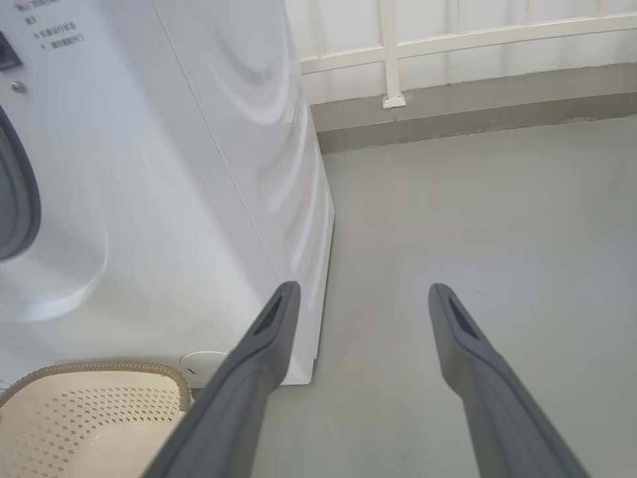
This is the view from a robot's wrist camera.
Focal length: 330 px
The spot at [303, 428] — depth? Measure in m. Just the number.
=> 0.391
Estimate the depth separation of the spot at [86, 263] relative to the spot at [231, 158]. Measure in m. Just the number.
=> 0.044
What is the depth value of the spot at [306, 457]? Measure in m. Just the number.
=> 0.367
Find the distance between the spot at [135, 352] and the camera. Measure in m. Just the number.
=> 0.399
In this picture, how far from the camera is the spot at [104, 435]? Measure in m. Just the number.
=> 0.476
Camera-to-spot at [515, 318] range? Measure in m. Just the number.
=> 0.408
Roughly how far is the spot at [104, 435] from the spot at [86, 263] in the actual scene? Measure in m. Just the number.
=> 0.317
